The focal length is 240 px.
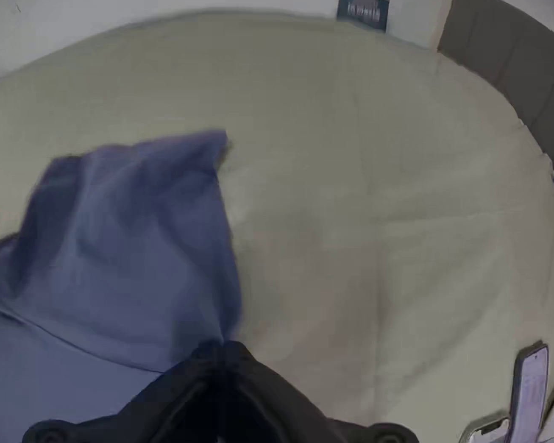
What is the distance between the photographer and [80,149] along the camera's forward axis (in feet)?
0.537

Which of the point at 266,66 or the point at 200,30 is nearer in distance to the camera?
the point at 266,66

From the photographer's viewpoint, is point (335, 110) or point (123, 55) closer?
point (335, 110)

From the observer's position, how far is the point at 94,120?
0.187 m

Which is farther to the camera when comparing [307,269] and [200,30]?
[200,30]

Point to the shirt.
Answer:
(91, 274)

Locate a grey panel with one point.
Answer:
(541, 89)

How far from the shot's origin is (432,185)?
17.2cm

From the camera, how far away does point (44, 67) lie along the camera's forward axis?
1.186ft

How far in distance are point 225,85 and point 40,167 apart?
20.7 centimetres

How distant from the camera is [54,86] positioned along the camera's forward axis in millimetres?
259

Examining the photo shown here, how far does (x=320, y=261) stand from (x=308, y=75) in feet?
0.706

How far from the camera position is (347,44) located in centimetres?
34.2

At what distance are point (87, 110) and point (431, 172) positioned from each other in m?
0.356

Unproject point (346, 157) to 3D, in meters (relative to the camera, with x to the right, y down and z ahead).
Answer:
(0.054, -0.048, 0.176)

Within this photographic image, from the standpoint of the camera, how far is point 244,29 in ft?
1.173

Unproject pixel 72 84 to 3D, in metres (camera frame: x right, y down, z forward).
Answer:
(-0.311, -0.236, 0.249)

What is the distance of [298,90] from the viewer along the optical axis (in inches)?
8.78

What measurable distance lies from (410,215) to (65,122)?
35.3 cm
